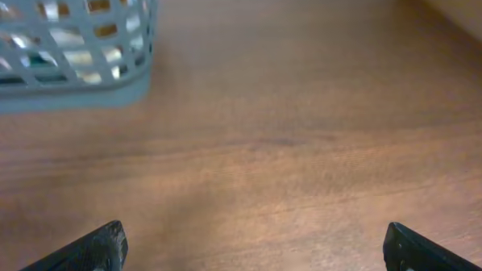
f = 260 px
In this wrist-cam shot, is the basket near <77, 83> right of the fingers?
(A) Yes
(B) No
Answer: B
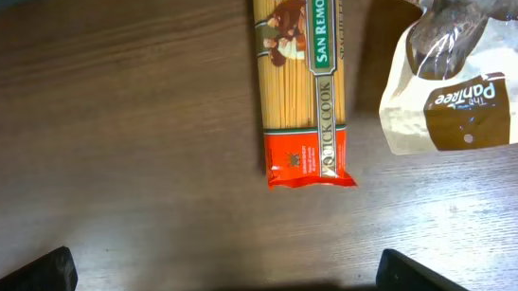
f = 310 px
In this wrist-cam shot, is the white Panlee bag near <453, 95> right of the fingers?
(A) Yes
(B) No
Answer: A
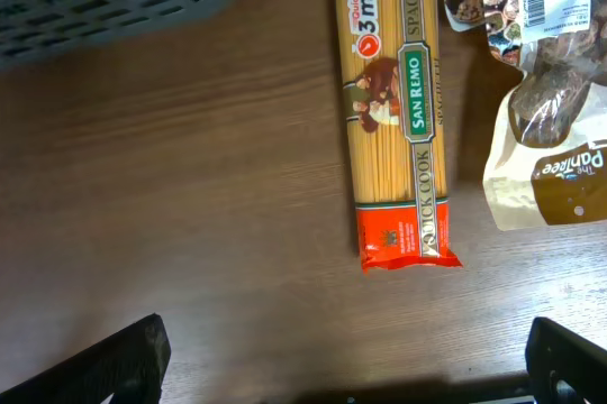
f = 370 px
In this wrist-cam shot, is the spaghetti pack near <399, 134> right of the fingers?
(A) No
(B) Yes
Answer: B
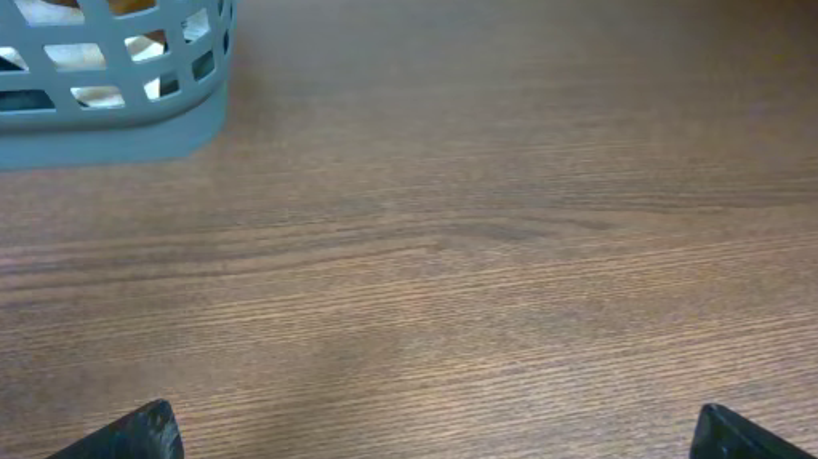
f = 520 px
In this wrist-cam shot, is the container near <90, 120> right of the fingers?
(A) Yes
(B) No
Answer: B
